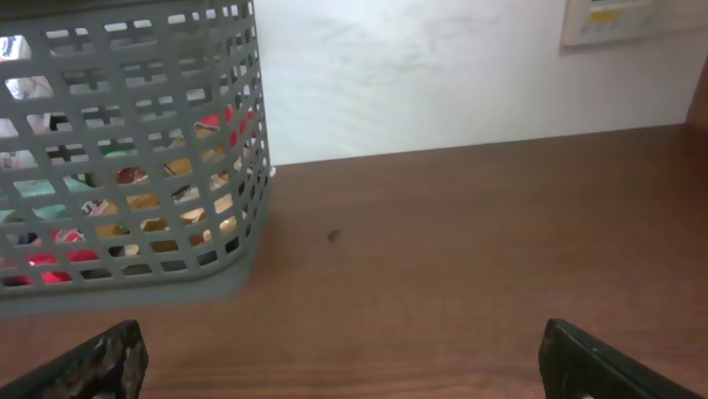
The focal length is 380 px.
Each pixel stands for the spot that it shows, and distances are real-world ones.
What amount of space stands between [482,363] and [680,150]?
0.485m

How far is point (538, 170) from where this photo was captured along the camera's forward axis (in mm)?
524

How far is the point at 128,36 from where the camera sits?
24.1cm

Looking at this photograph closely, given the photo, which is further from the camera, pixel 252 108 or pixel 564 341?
pixel 252 108

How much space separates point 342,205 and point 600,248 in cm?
28.6

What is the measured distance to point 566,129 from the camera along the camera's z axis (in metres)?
0.615

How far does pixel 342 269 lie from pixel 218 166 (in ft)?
0.509

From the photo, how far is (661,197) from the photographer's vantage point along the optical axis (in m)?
0.442

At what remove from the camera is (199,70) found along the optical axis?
0.893 feet

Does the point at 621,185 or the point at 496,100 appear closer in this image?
the point at 621,185

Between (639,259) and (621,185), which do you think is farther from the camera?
(621,185)

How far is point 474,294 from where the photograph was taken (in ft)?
1.103

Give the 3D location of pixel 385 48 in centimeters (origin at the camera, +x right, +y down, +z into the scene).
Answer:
(4.5, -21.7, 54.5)

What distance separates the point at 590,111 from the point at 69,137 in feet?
2.204

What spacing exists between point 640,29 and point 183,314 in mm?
686

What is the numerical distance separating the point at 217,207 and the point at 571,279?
32.7 cm

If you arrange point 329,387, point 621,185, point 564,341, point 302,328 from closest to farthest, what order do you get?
point 564,341 → point 329,387 → point 302,328 → point 621,185

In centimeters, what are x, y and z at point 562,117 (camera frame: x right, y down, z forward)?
(32.9, -12.9, 60.4)

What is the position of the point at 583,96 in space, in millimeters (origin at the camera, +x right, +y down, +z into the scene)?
(353, -159, 589)

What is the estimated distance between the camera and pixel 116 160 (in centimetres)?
27.2

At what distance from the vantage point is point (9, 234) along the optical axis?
0.296 metres

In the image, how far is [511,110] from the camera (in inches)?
23.48

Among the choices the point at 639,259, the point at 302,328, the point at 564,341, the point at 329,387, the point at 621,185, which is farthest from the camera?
the point at 621,185
